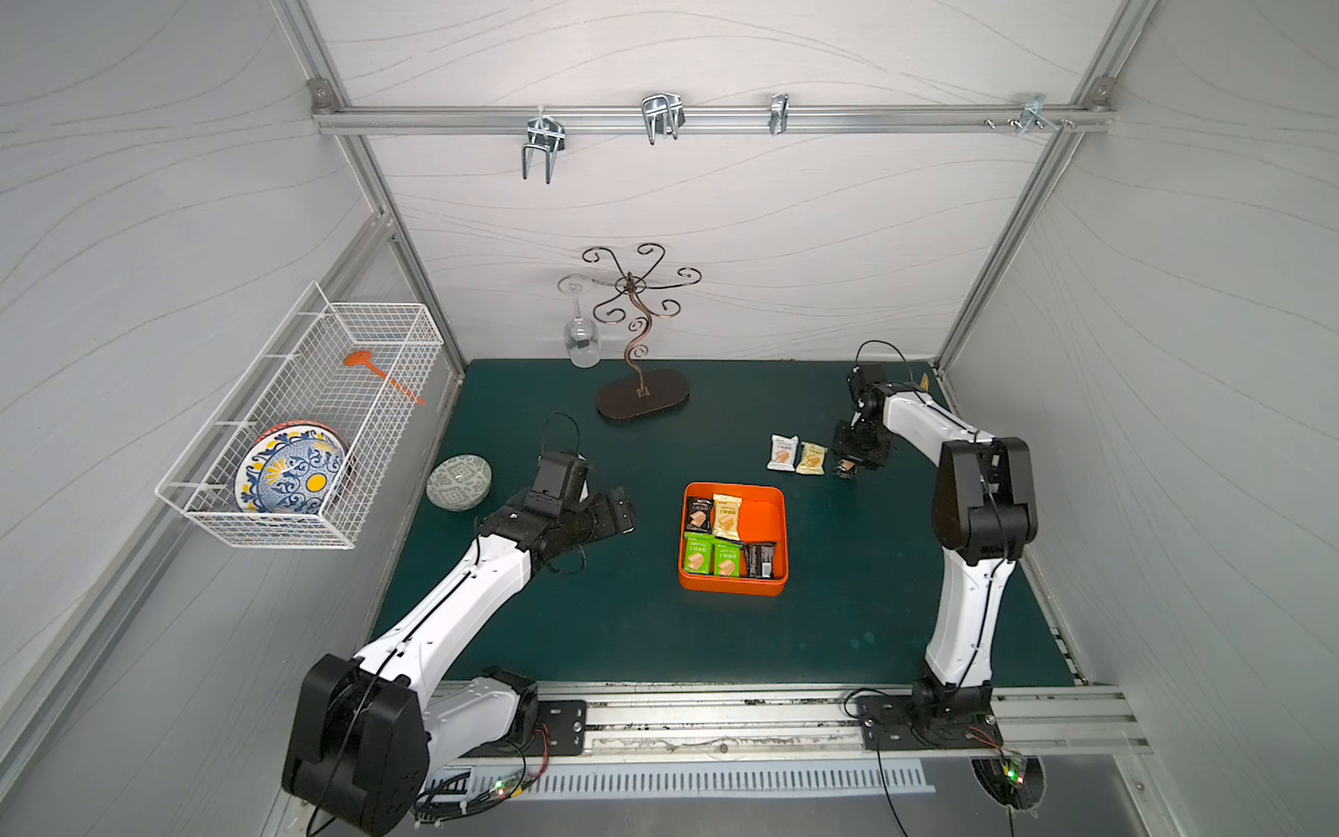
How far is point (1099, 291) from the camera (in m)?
0.825
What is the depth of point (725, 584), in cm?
87.2
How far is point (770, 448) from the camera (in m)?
1.070
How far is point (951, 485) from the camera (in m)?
0.577
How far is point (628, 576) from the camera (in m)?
0.894
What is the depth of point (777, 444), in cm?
107.2
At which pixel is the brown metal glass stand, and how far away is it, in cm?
(663, 393), 116.2 cm
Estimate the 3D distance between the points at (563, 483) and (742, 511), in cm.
43.7
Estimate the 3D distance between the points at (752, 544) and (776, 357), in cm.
53.9
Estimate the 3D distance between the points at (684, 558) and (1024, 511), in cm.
50.7
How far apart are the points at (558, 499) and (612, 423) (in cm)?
48.8
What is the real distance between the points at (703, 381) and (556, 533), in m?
0.641
